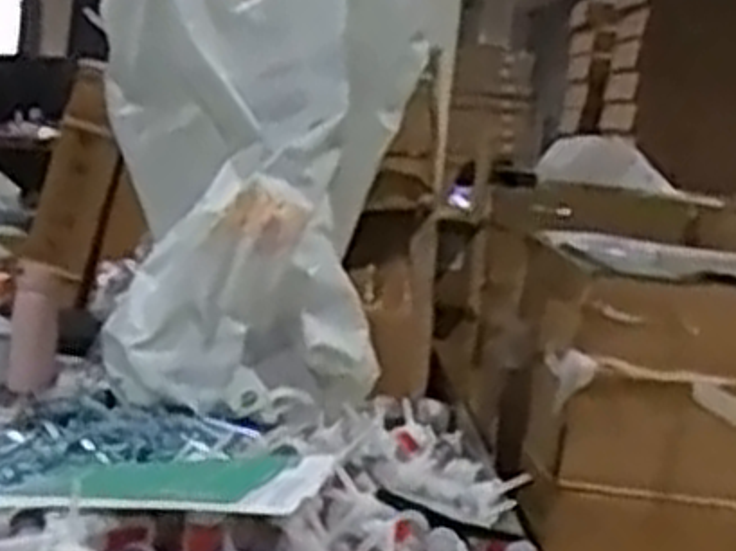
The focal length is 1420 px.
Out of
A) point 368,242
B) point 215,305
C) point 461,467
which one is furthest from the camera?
point 368,242

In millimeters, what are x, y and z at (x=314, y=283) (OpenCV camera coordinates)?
(-66, 10, 1731)

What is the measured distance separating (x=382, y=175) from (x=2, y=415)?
60.1 cm

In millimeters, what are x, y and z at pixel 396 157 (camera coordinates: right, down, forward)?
(38, -156, 1895)

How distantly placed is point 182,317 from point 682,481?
0.63m

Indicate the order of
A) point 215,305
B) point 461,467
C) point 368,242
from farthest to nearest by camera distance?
point 368,242
point 215,305
point 461,467

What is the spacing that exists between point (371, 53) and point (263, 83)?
14.0cm

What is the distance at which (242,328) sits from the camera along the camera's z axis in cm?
170.2

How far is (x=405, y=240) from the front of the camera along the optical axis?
194.3cm

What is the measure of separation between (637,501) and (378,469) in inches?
17.34

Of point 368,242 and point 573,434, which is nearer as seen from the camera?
point 573,434

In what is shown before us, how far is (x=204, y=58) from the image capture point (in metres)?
1.82

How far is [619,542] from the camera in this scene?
1.70 m

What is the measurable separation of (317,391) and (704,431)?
0.47m

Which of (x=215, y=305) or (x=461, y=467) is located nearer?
(x=461, y=467)

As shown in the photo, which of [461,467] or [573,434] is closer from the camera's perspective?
[461,467]

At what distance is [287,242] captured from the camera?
1702 millimetres

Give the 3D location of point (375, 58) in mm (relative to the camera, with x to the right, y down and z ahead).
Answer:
(8, -270, 1791)

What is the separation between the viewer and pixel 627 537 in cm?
170.1

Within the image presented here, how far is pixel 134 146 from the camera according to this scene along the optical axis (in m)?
1.84

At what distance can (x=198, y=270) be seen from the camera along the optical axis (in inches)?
66.34

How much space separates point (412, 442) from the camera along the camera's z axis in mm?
1493

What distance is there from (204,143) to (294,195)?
0.723 feet
